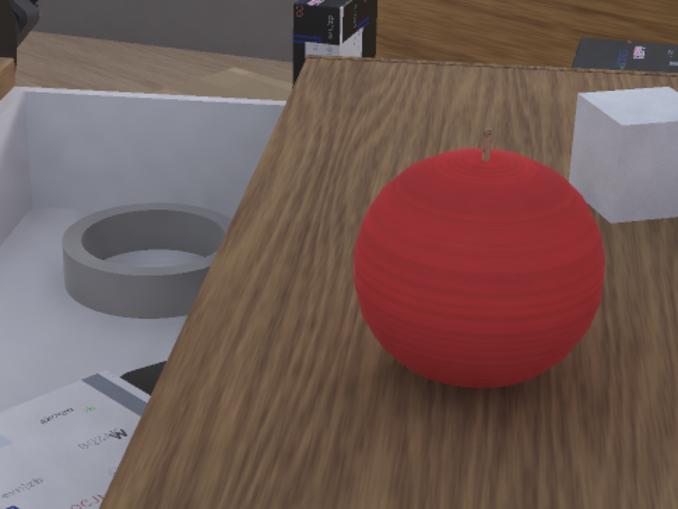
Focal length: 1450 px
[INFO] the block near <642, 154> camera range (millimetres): 601
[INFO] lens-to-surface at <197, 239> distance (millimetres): 799
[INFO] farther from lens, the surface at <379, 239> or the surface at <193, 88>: surface at <193, 88>
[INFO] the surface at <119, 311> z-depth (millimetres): 730
